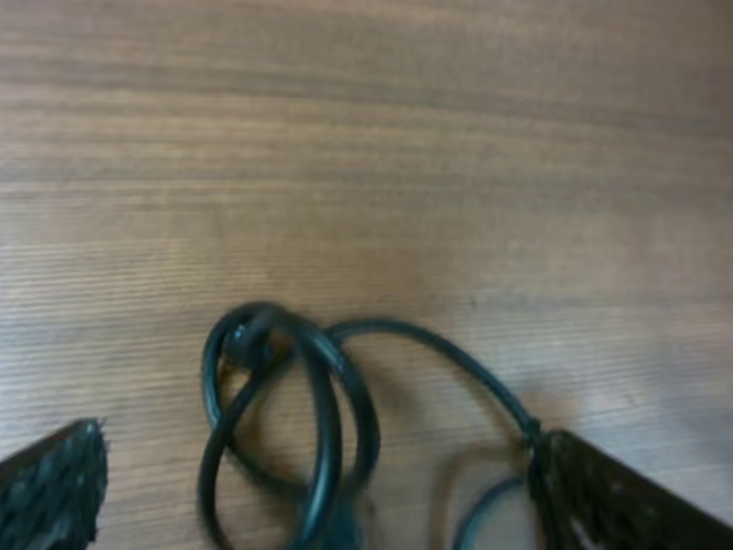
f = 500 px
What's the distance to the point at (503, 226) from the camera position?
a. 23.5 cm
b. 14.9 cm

a.

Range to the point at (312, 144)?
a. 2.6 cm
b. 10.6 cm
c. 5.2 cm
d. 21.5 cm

d.

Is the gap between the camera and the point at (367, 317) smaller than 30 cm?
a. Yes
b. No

a.

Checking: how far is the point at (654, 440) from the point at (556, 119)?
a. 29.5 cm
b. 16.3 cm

b.

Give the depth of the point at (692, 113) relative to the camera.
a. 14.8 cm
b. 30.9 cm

b.

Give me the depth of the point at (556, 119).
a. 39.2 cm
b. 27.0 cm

b.

